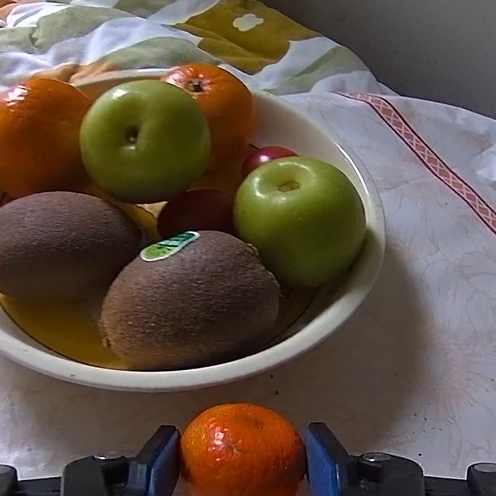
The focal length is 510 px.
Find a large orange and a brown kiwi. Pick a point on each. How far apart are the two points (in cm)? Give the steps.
Large orange: at (242, 456), depth: about 12.5 cm
Brown kiwi: at (200, 305), depth: about 17.0 cm
Gap across the image: about 4.2 cm
Depth gap = 17.0 - 12.5 = 4.5 cm
Total distance = sqrt(gap across the image^2 + depth gap^2) = sqrt(4.2^2 + 4.5^2) = 6.2 cm
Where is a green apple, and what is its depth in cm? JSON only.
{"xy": [146, 131], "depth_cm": 18.4}
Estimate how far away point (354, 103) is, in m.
0.333
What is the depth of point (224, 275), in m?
0.173
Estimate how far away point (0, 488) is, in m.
0.088
